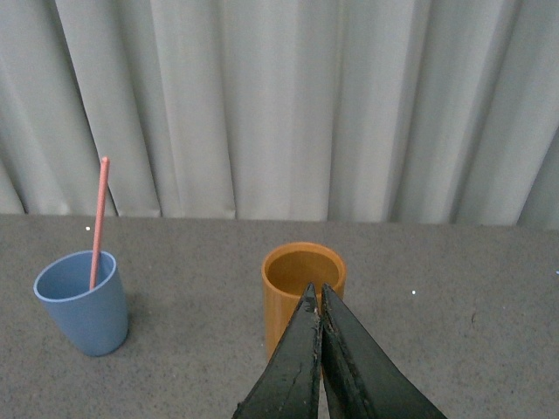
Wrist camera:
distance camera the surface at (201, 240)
around 591 mm
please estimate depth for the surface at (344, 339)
around 76 mm
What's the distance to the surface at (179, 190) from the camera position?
around 618 mm
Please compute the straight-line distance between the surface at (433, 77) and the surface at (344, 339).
around 583 mm
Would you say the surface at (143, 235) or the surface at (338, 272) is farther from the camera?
the surface at (143, 235)
